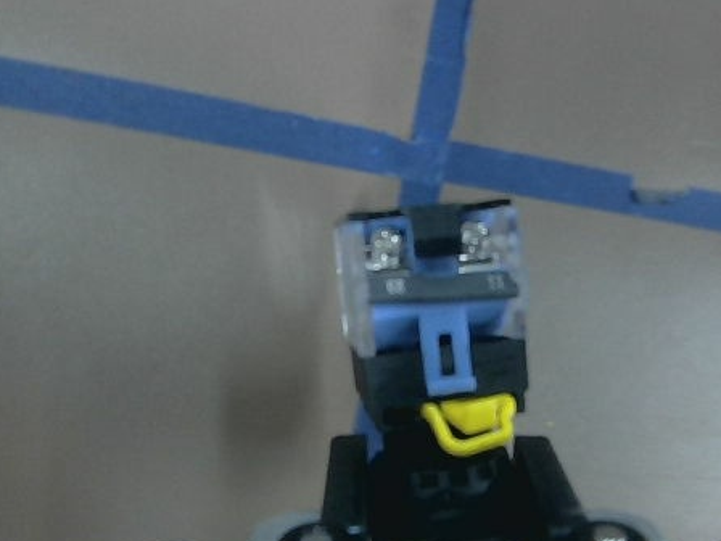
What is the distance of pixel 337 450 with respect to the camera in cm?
14.9

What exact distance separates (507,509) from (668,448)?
0.093 metres

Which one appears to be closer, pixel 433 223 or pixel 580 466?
pixel 433 223

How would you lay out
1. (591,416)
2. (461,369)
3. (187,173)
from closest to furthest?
(461,369) → (187,173) → (591,416)

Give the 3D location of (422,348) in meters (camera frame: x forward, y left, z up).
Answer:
(0.125, -0.010, -0.013)

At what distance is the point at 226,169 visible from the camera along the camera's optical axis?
0.168 m

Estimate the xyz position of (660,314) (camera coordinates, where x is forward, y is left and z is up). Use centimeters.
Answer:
(19.6, -7.9, -1.2)

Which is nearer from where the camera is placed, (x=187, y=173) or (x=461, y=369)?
(x=461, y=369)

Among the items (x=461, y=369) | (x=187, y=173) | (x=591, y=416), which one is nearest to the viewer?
(x=461, y=369)

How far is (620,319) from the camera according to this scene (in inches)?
7.62

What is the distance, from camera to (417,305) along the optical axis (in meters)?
0.126

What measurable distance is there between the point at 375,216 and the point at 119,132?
0.218 ft

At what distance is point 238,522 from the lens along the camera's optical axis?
7.21 inches

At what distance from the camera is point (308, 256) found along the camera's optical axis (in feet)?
0.572

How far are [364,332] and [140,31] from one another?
8.3 centimetres

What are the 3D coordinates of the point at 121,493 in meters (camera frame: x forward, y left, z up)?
(0.177, 0.056, -0.052)

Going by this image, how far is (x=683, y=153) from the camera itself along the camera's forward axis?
0.189 metres

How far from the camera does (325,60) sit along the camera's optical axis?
0.168 m

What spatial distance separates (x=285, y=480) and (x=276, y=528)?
0.067 metres

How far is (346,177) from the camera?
0.173 meters

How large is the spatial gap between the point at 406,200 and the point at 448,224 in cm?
5.1

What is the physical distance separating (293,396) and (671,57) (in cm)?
12.4

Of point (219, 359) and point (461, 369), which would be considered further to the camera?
point (219, 359)
